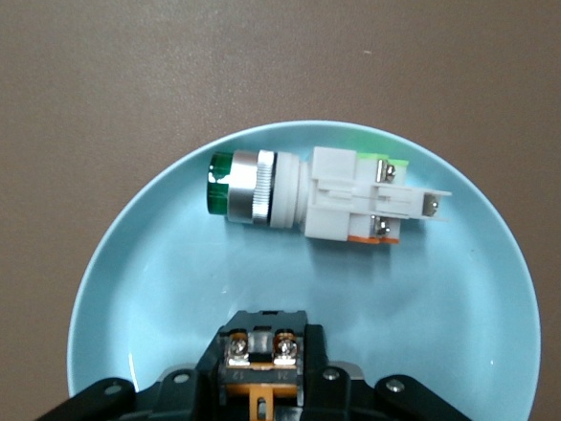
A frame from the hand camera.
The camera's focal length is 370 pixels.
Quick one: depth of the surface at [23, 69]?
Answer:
0.152m
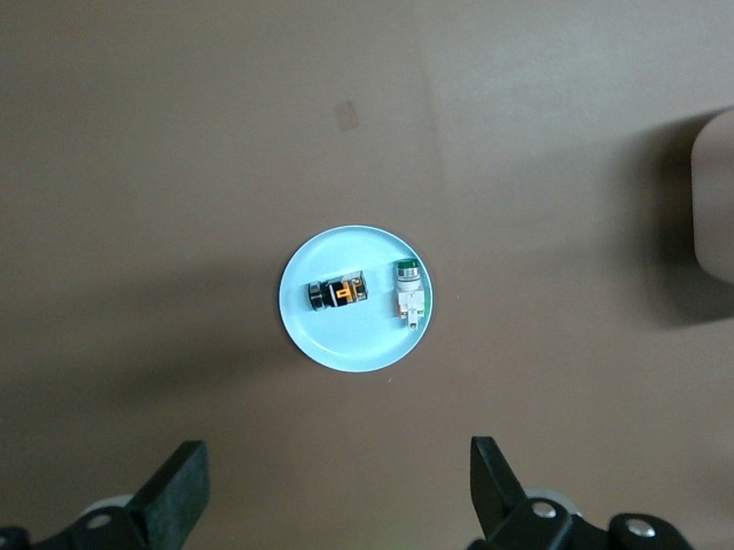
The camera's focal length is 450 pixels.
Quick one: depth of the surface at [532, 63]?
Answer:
0.492m
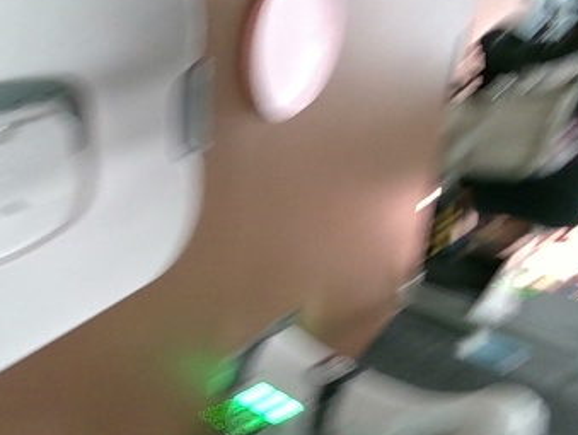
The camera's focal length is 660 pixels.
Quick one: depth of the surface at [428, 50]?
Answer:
1.301m
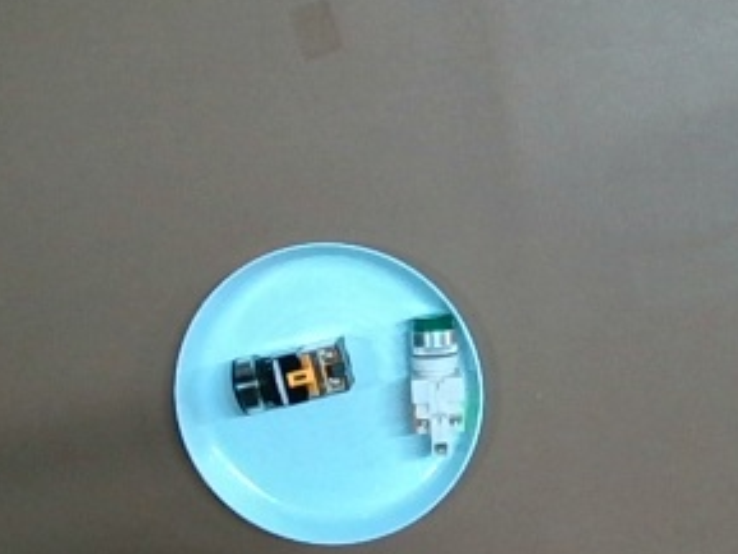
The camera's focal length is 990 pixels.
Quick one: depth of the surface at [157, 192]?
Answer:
0.603m
